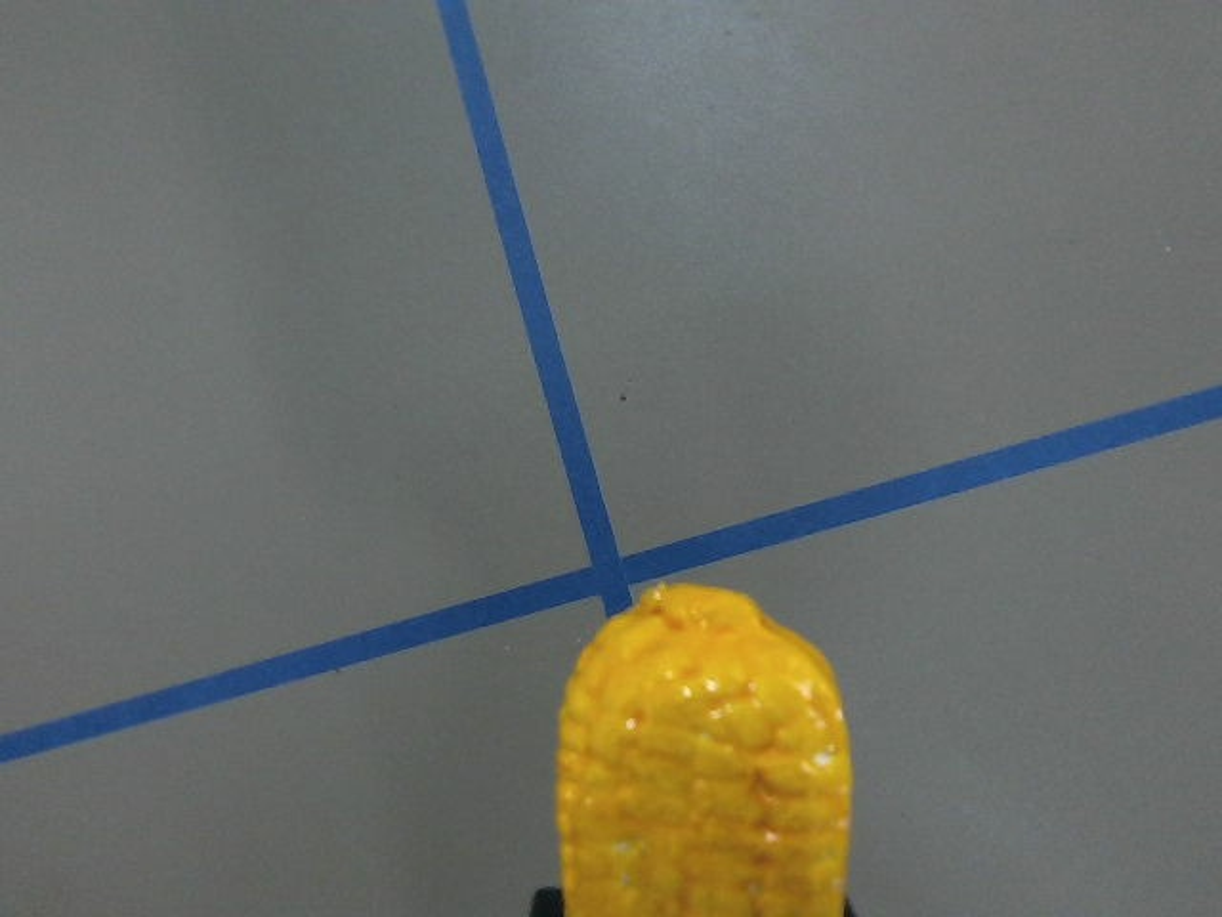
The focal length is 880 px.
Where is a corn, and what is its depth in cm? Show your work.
Location: (707, 782)
Opposite edges: (560, 750), (848, 750)
Apparent span = 848 - 560 = 288 px
Actual span: about 4.5 cm
Distance = focal length * actual span / apparent span = 880 * 4.5 / 288 = 13.8 cm
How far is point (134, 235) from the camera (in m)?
0.327
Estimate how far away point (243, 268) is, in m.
0.322
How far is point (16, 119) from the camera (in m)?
0.333
